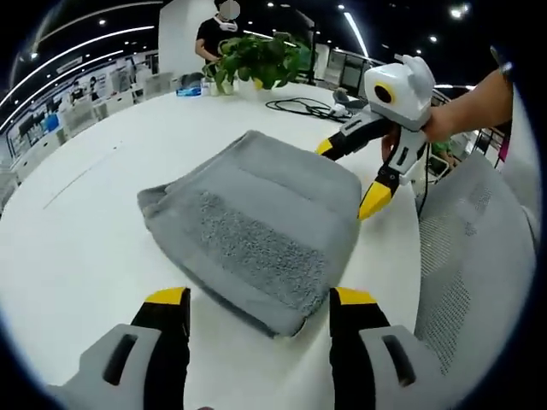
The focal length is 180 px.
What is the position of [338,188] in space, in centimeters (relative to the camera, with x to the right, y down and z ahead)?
(7.5, -2.1, 17.9)

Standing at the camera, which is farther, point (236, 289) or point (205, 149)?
point (205, 149)

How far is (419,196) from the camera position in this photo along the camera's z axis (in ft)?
0.827

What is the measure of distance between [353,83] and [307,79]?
4673 millimetres

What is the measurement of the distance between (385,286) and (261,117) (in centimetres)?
45.5

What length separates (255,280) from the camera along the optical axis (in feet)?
0.388

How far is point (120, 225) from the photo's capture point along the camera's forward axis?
15.8 centimetres

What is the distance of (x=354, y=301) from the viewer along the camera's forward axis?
84 millimetres

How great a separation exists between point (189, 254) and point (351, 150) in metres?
0.230

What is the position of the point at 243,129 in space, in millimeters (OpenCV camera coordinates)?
(-51, -170, 362)

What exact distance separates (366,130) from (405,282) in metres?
0.190

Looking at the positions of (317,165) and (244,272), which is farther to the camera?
(317,165)

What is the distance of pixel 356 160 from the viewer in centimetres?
31.5

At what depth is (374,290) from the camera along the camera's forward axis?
0.442ft

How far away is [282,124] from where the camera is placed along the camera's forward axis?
1.331ft

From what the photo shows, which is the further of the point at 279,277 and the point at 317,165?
the point at 317,165

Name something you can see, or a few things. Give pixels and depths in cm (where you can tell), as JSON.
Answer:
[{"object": "grey mesh chair", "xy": [479, 248]}, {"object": "white table", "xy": [86, 222]}, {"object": "person", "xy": [212, 34]}, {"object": "grey towel", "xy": [256, 224]}, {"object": "potted plant", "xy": [256, 60], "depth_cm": 46.2}]

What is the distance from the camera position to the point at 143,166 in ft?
0.800
